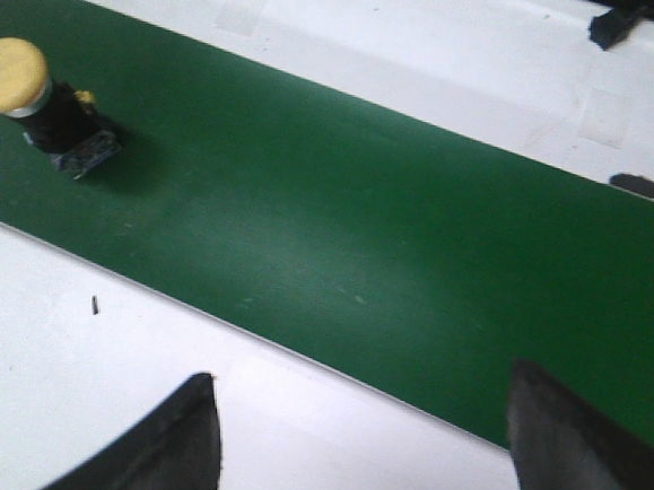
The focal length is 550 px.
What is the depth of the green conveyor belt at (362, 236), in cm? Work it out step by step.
True size ≈ 14.3 cm
Opposite edges: (319, 359), (405, 118)
Apparent size = √((405 - 319)² + (359 - 118)²) = 256 px
Distance from the camera = focal length × true size / apparent size = 550 × 14.3 / 256 = 30.7 cm
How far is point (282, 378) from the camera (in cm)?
35.5
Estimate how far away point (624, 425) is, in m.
0.269
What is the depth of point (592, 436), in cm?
8.2
